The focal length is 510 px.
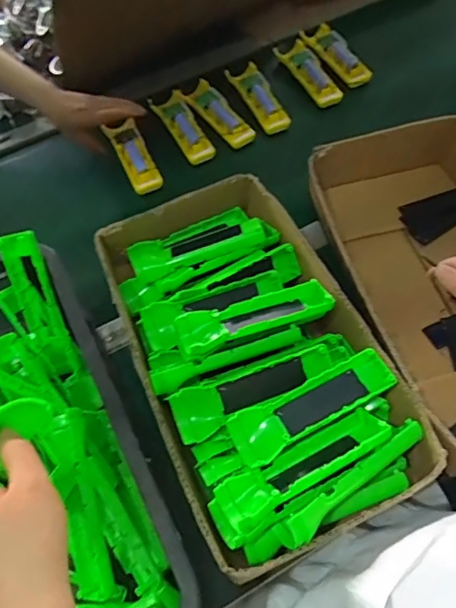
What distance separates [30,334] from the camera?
54.3cm

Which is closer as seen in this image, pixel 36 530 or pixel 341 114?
pixel 36 530

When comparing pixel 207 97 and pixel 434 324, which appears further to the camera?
pixel 207 97

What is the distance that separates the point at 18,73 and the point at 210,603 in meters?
0.749

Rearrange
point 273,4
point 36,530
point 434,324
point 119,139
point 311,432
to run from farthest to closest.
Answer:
point 273,4, point 119,139, point 434,324, point 311,432, point 36,530

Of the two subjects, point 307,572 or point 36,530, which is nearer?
point 36,530

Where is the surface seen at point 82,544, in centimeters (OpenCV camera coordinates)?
(-13.4, 22.1, 46.0)

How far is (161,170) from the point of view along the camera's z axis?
782 mm

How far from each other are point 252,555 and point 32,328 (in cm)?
32.0

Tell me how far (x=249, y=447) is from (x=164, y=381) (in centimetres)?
10.6

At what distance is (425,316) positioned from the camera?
24.23 inches

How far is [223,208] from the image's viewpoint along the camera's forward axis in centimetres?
66.2

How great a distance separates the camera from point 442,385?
55.1cm

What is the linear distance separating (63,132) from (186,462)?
0.562 metres

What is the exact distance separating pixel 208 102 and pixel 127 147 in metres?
0.163

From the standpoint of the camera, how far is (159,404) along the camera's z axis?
1.657 ft

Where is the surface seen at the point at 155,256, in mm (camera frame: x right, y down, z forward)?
(-92, -59, 632)

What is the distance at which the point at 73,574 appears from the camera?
1.511 feet

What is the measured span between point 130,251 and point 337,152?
30.4 cm

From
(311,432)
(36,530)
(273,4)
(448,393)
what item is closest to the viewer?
(36,530)

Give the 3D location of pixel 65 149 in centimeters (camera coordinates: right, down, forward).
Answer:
(-26.1, -24.7, 79.9)

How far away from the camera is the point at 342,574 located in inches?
17.63

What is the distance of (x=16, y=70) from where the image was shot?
75.4cm
